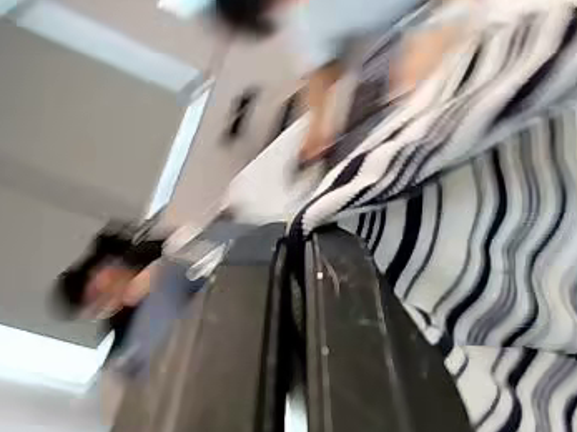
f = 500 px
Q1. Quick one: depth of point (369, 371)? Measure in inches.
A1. 2.4

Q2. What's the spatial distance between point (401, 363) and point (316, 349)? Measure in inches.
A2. 0.4

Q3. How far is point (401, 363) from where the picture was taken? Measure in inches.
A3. 2.4

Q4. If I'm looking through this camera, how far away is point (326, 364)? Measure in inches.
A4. 2.4

